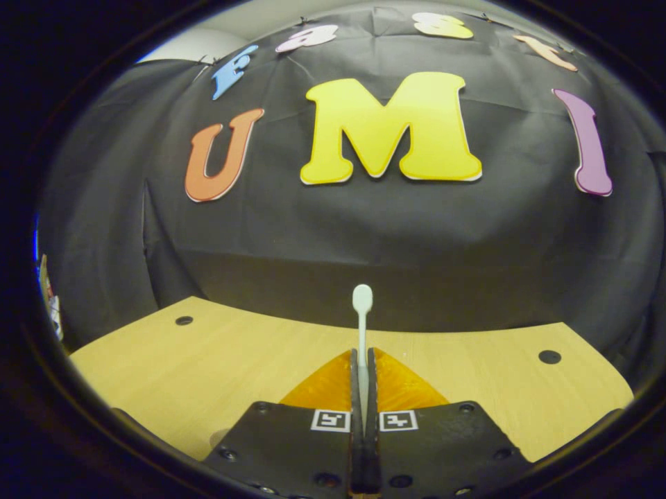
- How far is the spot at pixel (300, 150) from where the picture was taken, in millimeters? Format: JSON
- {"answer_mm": 422}
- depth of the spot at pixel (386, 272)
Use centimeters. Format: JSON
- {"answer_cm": 40.0}
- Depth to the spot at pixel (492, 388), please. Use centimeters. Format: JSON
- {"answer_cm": 20.8}
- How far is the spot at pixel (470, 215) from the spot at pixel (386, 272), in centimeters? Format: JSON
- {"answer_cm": 19.2}
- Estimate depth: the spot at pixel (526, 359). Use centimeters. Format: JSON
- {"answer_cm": 24.0}
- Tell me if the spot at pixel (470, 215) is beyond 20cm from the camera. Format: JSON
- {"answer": true}
